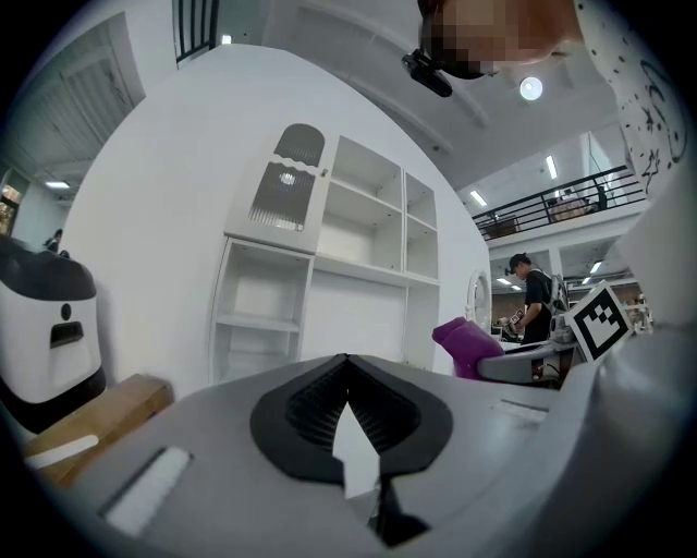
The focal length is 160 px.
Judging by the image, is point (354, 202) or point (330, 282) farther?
point (330, 282)

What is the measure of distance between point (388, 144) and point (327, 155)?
37.83 inches

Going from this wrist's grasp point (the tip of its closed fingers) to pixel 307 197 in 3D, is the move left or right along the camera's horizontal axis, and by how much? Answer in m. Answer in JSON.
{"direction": "left", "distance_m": 0.149}

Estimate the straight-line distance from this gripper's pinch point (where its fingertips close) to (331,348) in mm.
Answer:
747

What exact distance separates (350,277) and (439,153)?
5.28 meters

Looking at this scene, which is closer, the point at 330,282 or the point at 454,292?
the point at 330,282

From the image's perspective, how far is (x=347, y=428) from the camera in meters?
0.51

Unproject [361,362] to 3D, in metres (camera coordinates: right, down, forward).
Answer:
(0.008, 0.055, 0.096)

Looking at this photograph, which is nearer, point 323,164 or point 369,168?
point 323,164

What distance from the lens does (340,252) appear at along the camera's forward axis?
852mm

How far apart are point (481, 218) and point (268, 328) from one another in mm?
5257

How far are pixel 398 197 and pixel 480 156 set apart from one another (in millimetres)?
4993

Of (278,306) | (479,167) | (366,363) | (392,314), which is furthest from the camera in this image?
(479,167)

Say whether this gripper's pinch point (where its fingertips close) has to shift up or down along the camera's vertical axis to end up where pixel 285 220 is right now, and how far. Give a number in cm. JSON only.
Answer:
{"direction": "up", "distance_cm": 23.2}

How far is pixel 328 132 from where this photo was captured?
2.002 ft

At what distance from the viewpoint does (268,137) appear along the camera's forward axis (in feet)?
1.61

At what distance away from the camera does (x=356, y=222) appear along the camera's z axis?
91.4 centimetres

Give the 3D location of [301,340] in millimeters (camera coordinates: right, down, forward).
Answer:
(-148, 206, 492)

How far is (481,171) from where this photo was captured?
132.96 inches

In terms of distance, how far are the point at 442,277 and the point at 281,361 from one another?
4.160 feet

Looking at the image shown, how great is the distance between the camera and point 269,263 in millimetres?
672

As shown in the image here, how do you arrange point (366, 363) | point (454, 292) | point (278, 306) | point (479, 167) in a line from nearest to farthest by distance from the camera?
point (366, 363) < point (278, 306) < point (454, 292) < point (479, 167)

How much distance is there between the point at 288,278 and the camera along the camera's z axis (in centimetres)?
71.6

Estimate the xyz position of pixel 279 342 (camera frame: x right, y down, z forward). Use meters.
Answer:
(-0.303, 0.297, 0.669)

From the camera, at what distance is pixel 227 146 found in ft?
2.05

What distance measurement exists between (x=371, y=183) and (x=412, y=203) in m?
0.34

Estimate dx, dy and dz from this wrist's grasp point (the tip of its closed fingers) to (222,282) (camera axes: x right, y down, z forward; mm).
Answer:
(-374, -33, 304)
